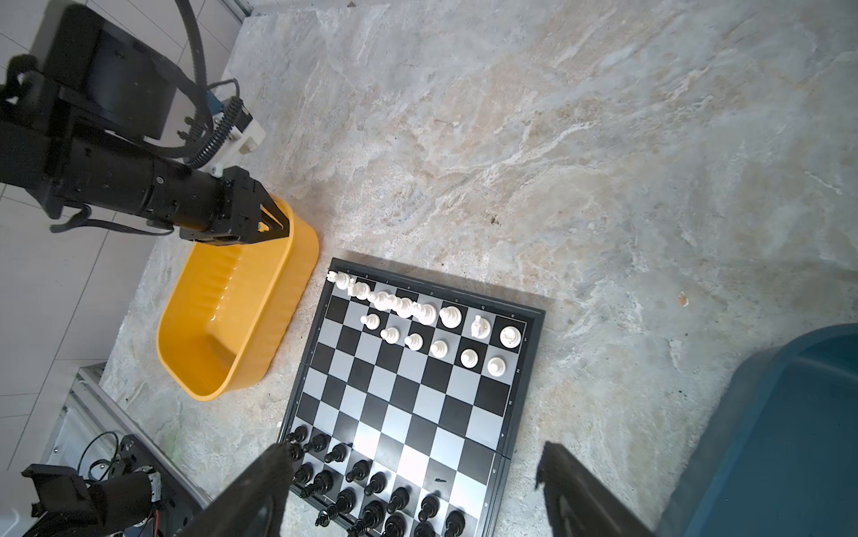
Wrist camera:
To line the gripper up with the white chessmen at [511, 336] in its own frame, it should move 92 millimeters to the right and 72 millimeters down.
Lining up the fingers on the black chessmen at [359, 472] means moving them 52 millimeters to the left and 203 millimeters down.
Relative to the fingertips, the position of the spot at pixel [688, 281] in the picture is higher.
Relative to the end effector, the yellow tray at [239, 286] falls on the left.
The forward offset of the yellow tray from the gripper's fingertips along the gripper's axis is 349 millimeters.
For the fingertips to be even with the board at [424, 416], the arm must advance 150 millimeters.
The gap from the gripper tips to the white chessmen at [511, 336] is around 202 millimeters.
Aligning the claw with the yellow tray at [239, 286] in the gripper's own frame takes 258 millimeters to the left and 112 millimeters down.
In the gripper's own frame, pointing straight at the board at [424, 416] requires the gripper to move down.
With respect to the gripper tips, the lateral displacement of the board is 14 millimeters to the right.
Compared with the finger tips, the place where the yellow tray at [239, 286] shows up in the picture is higher.
